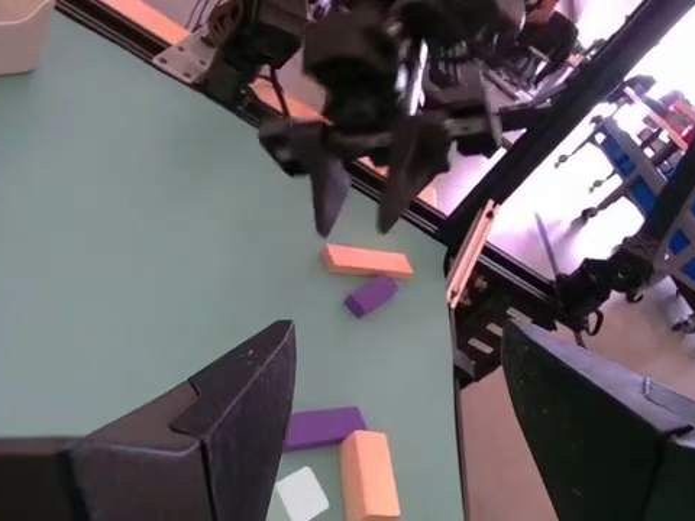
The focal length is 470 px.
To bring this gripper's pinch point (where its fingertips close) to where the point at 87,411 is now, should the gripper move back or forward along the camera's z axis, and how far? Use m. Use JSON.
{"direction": "forward", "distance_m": 0.183}

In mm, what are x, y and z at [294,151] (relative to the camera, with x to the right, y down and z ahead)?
(-40, -82, 355)

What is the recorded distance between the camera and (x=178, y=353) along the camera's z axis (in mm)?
350

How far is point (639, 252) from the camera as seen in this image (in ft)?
2.188

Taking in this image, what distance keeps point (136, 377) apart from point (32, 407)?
6.2 cm

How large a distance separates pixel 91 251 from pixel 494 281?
1.760 ft

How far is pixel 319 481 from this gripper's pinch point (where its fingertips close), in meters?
0.274

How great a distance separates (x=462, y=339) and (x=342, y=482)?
45.5 centimetres

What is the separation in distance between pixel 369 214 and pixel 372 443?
1.082ft

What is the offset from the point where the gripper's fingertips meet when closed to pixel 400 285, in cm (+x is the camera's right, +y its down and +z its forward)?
(5.1, 1.0, 44.5)

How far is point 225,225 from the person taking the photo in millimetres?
466

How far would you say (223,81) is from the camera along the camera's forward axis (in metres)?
0.580

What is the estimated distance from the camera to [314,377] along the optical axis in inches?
15.82

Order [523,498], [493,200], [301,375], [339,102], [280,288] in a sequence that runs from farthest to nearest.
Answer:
1. [523,498]
2. [493,200]
3. [280,288]
4. [301,375]
5. [339,102]

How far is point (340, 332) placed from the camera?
45.5 centimetres

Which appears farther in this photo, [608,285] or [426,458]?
[608,285]

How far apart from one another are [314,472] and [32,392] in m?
0.193

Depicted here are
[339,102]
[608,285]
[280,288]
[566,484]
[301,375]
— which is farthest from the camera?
[608,285]

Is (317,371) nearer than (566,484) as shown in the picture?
No

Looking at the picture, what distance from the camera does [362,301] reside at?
486 mm

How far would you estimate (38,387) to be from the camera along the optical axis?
28.6cm

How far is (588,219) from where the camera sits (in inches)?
155.10

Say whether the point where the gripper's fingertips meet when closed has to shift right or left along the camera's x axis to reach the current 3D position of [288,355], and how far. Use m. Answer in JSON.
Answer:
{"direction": "left", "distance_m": 0.024}

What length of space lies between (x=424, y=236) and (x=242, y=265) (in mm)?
306

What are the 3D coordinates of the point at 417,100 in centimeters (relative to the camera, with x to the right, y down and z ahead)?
(4.6, -10.5, 30.7)

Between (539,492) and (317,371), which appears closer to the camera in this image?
(317,371)

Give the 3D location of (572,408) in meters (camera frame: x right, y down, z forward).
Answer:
(0.037, 0.025, 0.076)
